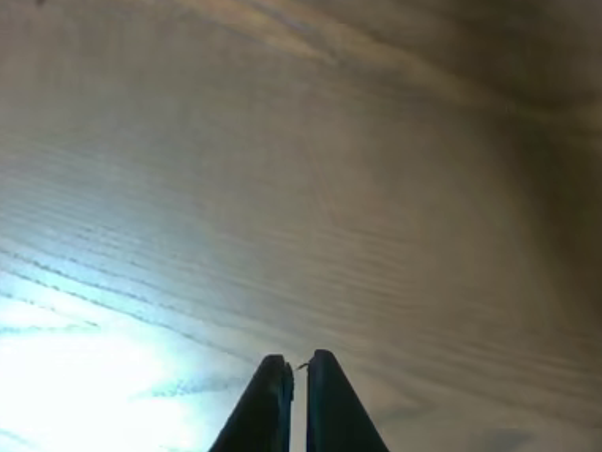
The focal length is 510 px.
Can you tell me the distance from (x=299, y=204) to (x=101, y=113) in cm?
11.9

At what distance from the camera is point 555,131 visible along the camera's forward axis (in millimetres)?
310

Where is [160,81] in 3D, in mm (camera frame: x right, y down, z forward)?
(-77, -79, 276)

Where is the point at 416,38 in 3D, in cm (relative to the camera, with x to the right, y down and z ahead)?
(6.7, -10.9, 29.3)

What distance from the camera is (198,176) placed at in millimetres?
283

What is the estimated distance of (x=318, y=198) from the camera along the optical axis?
11.55 inches

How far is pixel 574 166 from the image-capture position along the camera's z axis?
313mm

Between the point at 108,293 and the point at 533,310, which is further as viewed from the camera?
the point at 533,310

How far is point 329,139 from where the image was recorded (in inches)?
11.46

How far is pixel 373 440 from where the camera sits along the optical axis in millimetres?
64

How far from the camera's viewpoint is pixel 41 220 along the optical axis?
27.4 centimetres

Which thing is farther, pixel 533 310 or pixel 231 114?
pixel 533 310

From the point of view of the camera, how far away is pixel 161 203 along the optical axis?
282mm

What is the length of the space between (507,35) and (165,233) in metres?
0.231

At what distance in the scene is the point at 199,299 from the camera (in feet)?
0.949

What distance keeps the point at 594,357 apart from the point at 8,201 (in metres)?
0.359

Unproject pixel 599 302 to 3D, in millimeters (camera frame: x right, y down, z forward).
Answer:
(188, 48, 324)

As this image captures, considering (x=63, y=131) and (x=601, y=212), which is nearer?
(x=63, y=131)

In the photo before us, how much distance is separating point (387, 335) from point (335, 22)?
18.4 centimetres
